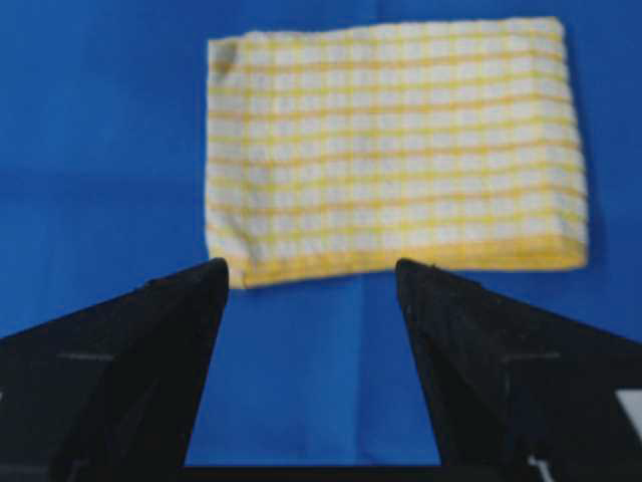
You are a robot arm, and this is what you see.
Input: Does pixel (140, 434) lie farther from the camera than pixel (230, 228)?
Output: no
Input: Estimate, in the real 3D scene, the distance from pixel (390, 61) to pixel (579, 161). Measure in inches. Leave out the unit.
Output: 4.1
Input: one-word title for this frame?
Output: Cloth
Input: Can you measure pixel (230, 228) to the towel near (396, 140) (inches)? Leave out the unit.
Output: 3.7
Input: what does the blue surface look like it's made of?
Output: It looks like fabric, probably a cloth covering with visible fold creases.
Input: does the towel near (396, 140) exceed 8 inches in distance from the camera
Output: yes
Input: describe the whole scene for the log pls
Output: A pale checked cloth with yellow and orange lines is spread out flat on a blue surface. Two dark gripper fingers reach in from the lower left and lower right, with the cloth above them and nothing held between them.
